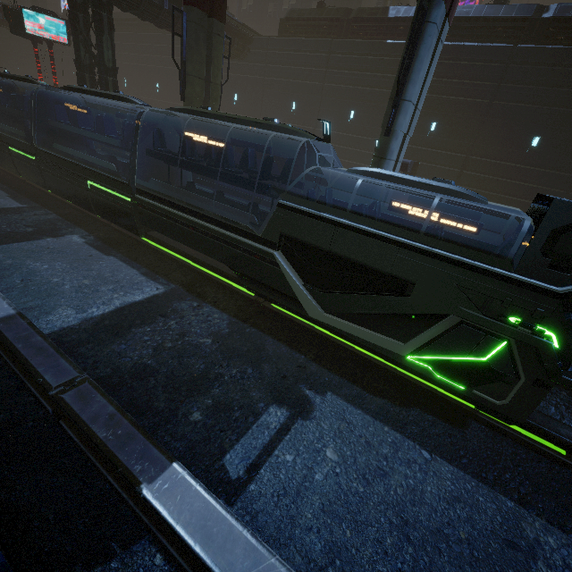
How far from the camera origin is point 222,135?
29531 mm

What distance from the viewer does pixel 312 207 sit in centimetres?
746

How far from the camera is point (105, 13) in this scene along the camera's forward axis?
16172mm

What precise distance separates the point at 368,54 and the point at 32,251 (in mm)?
24153

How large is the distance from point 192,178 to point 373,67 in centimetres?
1585

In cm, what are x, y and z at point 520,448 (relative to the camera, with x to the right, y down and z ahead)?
(602, 417, 734)

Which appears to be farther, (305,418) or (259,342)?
(259,342)

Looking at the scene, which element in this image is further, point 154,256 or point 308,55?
point 308,55

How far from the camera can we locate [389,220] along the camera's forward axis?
8.84m

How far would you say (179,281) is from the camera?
38.0 feet

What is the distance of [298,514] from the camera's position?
16.9 ft

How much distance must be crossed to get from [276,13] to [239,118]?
3428 centimetres

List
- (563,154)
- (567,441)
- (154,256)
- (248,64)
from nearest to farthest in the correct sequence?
(567,441), (154,256), (563,154), (248,64)

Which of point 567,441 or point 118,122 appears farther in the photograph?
point 118,122

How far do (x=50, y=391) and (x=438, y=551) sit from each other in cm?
776

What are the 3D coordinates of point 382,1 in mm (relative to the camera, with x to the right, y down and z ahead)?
(9401, -27853, 27984)

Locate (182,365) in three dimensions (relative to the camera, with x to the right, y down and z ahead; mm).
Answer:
(-2796, 2142, 7746)

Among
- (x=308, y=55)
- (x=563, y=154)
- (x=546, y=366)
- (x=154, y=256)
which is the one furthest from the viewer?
(x=308, y=55)

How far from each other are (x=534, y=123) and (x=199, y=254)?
21220 millimetres

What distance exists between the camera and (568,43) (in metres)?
15.9

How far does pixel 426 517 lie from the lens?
18.0ft

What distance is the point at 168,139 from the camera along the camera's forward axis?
11.8m

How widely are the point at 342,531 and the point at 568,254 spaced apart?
650 cm
